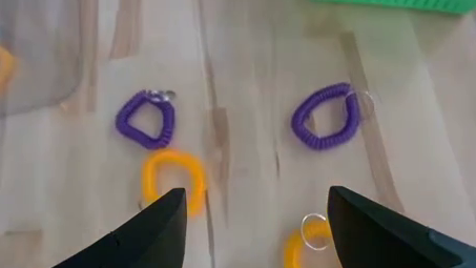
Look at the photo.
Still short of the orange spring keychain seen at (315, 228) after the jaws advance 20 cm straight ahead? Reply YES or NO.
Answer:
NO
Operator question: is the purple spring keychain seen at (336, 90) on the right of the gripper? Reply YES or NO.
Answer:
YES
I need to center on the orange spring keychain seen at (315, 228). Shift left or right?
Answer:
right
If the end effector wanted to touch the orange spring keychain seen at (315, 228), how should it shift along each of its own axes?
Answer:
5 cm to the right, 8 cm down, 10 cm forward
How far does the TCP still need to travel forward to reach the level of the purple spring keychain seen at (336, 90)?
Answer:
approx. 16 cm
